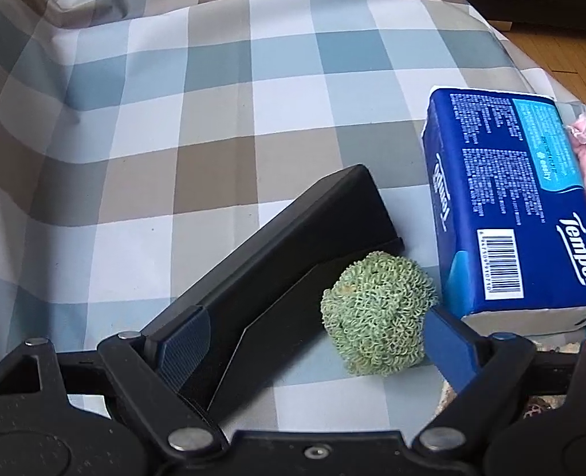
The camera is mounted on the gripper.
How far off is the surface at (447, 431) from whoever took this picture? 0.062m
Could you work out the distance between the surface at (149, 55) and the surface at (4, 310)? 0.264m
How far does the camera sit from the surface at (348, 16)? 0.381m
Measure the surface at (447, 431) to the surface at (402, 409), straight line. 0.175m
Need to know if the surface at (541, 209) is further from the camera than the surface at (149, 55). no
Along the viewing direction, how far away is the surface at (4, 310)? 0.231m
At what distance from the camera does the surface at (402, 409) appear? 0.221m
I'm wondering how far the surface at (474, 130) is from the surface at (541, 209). 0.063m
